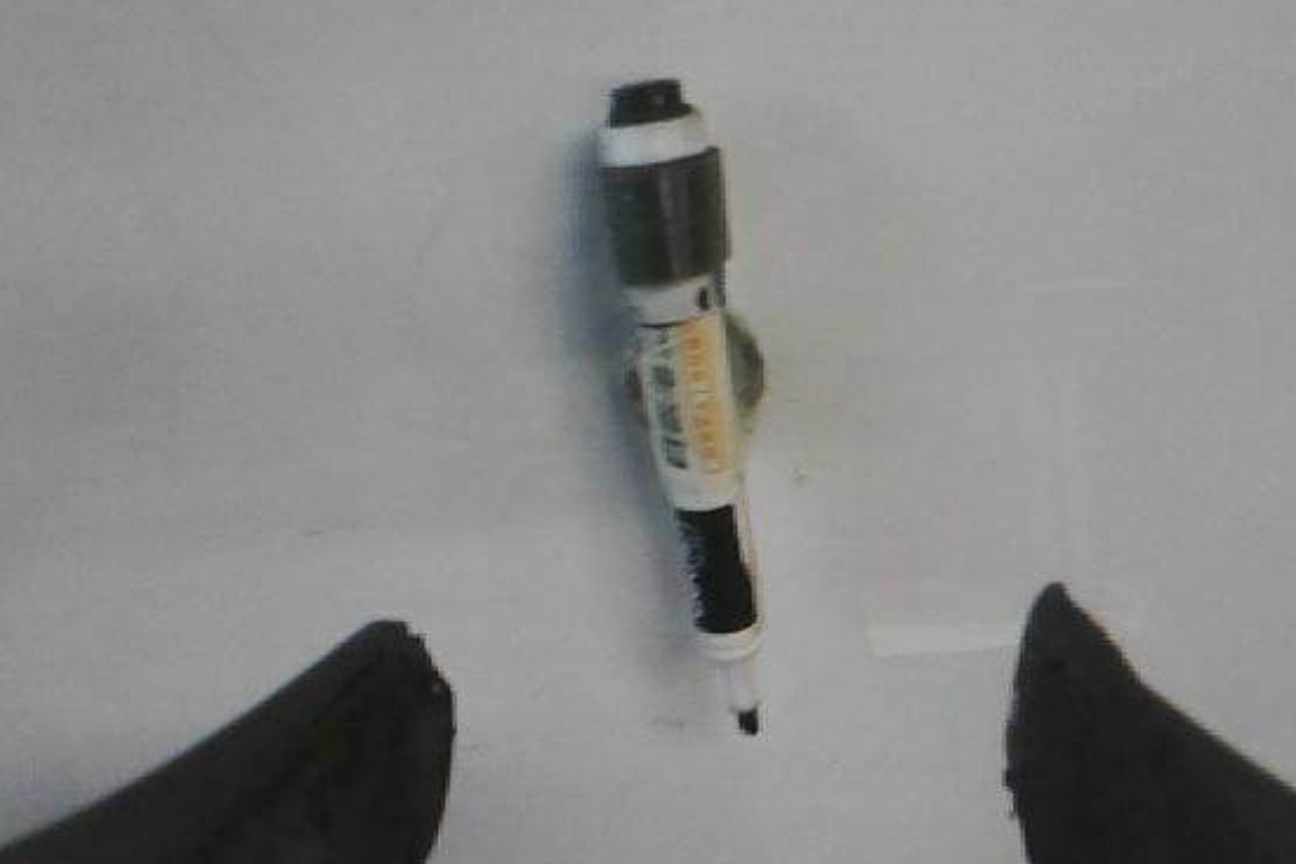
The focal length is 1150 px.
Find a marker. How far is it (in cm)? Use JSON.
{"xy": [663, 165], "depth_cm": 20.1}
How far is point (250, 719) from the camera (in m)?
0.09
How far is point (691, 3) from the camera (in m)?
0.22
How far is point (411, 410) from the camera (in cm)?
24.4
